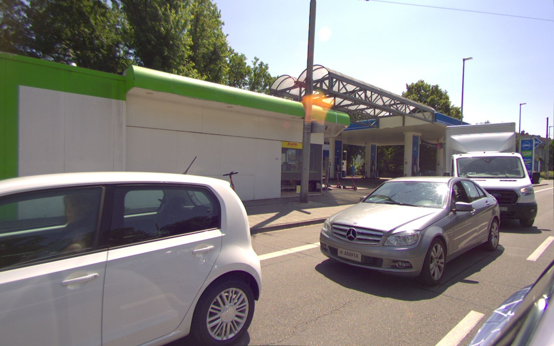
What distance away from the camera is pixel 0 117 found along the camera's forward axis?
6518mm

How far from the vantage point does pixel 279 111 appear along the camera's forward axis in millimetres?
10626

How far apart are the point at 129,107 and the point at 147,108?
49 centimetres

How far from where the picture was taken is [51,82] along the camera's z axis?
7117 mm

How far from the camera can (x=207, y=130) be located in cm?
1005

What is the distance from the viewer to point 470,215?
462cm

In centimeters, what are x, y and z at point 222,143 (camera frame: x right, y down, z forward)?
(-187, -94, 1050)

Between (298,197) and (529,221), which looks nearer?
(529,221)

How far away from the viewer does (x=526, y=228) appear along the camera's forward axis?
778 centimetres

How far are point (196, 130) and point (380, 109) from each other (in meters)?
18.3

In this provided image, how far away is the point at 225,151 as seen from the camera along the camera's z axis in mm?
10583

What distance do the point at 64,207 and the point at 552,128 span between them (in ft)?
256

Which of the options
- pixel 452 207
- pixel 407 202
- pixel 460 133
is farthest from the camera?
pixel 460 133

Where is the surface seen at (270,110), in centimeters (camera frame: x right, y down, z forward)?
(-11, -207, 1034)

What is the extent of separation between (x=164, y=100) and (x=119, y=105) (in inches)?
55.0

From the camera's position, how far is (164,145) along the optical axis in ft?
30.1

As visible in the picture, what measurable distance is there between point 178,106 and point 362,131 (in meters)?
21.5

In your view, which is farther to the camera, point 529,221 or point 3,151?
point 529,221

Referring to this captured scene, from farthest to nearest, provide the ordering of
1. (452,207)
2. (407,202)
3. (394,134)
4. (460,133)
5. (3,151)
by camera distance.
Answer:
1. (394,134)
2. (460,133)
3. (3,151)
4. (407,202)
5. (452,207)

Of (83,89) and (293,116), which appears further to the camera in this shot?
(293,116)

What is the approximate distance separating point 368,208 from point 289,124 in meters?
8.19

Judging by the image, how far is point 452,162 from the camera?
36.1ft

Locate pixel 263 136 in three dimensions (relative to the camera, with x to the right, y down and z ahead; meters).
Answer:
(-0.39, -1.31, 11.65)
